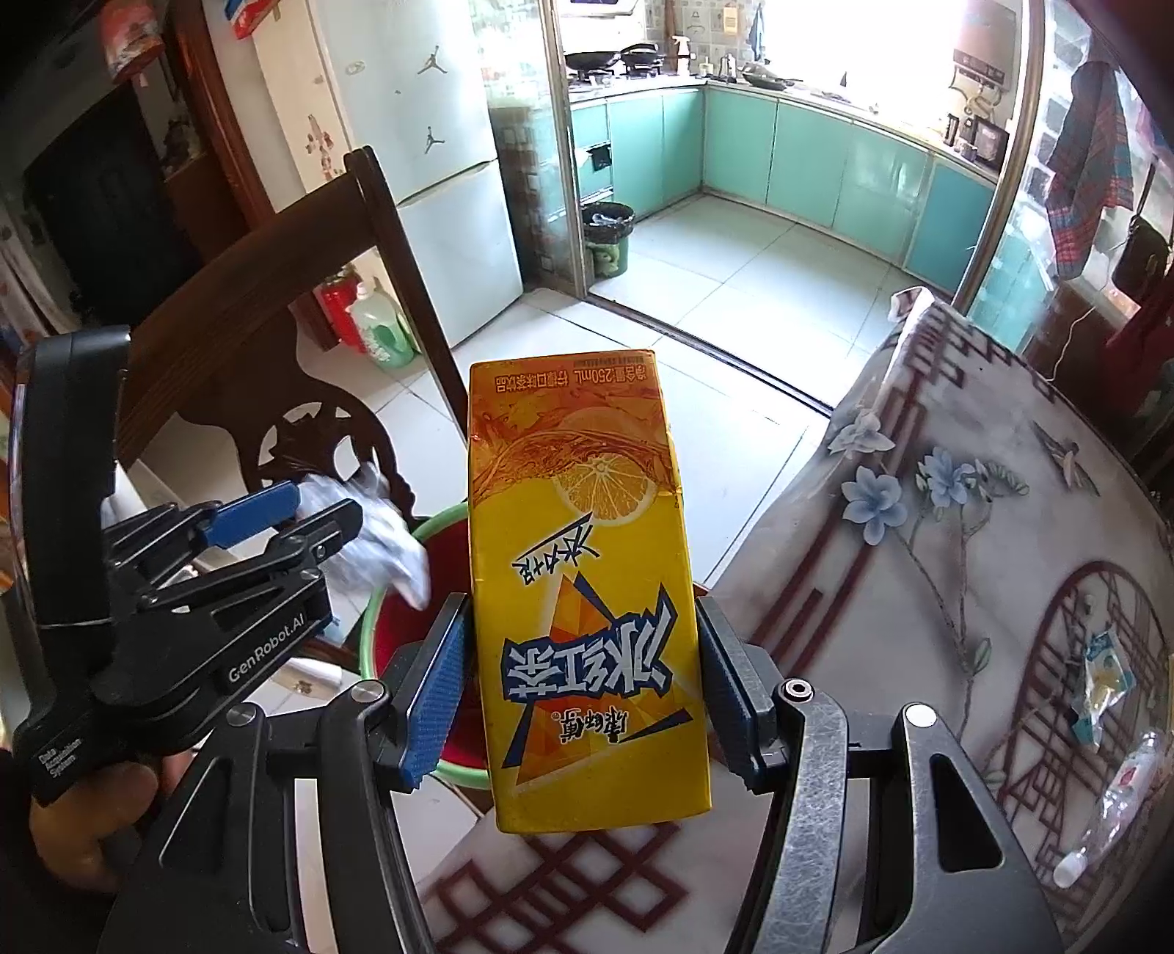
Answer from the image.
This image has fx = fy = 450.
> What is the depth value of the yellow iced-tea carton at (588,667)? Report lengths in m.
0.102 m
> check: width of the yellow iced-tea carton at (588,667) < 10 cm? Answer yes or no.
Yes
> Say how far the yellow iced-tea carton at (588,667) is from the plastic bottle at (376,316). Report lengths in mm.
1652 mm
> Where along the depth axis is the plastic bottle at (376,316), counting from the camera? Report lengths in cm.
143.8 cm
